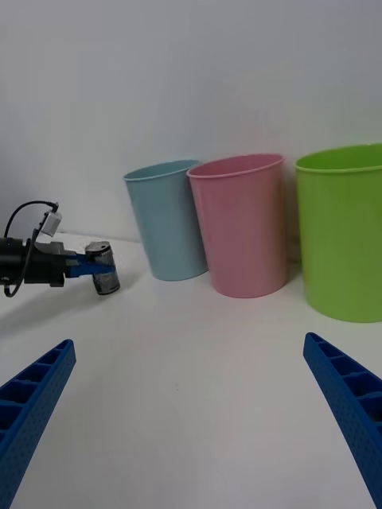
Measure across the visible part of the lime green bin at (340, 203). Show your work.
True span ≈ 24.0 cm
Edge pixels: (339, 148), (339, 319)
Span in the image = 319 - 148 = 171 px
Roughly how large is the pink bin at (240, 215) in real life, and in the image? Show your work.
True span ≈ 24.9 cm
Edge pixels: (234, 157), (253, 297)
Span in the image = √((253 - 234)² + (297 - 157)²) = 141 px
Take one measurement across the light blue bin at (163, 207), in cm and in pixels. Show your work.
True span ≈ 24.1 cm
Edge pixels: (161, 164), (170, 280)
Span in the image = √((170 - 161)² + (280 - 164)²) = 116 px
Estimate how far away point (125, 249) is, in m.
0.853
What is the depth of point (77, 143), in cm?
81.7
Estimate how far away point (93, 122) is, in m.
0.745
